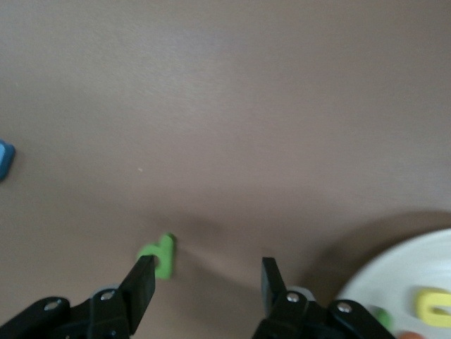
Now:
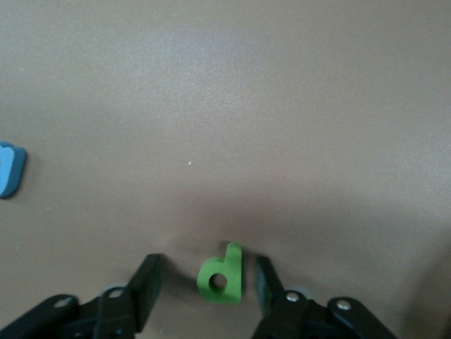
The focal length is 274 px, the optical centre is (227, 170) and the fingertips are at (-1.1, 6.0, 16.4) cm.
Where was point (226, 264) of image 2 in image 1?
[160, 248]
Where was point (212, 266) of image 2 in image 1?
[150, 249]
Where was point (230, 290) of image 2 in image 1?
[162, 268]
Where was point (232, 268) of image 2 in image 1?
[164, 251]
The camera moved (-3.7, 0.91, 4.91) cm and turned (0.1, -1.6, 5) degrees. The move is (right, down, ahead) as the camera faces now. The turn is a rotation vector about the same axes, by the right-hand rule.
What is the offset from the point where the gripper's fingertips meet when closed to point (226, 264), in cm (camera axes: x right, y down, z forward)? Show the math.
In image 1: (160, 248)
Lens distortion: small
Without the rotation = (160, 248) rotated by (-0.1, 1.6, -5) degrees = (175, 253)
Disparity in x = 175 - 226 = -51 px
Pixels from centre = 175 - 227 = -52 px
Depth = (focal length * move right - pixels from centre * move ahead) / disparity = (274 * (-3.7) - (-52) * 4.91) / (-51) = (-1013.8 - (-255.32)) / (-51) = -758.48 / (-51) = 14.9 cm
Right of the camera = (x - centre x) * depth / focal length = (226 - 227) * 14.9 / 274 = -0.1 cm
Down from the camera = (y - centre y) * depth / focal length = (264 - 170) * 14.9 / 274 = 5.1 cm
Offset = (right, down, depth) - fingertips = (-0.1, 5.1, 14.9) - (-1.1, 6.0, 16.4) = (1.0, -0.9, -1.5) cm
Is that point where the fingertips would close? maybe
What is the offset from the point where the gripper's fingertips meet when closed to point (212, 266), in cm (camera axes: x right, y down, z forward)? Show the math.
In image 1: (150, 249)
Lens distortion: small
Without the rotation = (150, 249) rotated by (-0.1, 1.6, -5) degrees = (165, 255)
Disparity in x = 165 - 212 = -47 px
Pixels from centre = 165 - 227 = -62 px
Depth = (focal length * move right - pixels from centre * move ahead) / disparity = (274 * (-3.7) - (-62) * 4.91) / (-47) = (-1013.8 - (-304.42)) / (-47) = -709.38 / (-47) = 15.1 cm
Right of the camera = (x - centre x) * depth / focal length = (212 - 227) * 15.1 / 274 = -0.8 cm
Down from the camera = (y - centre y) * depth / focal length = (266 - 170) * 15.1 / 274 = 5.3 cm
Offset = (right, down, depth) - fingertips = (-0.8, 5.3, 15.1) - (-1.1, 6.0, 16.4) = (0.3, -0.7, -1.3) cm
Is that point where the fingertips would close? yes
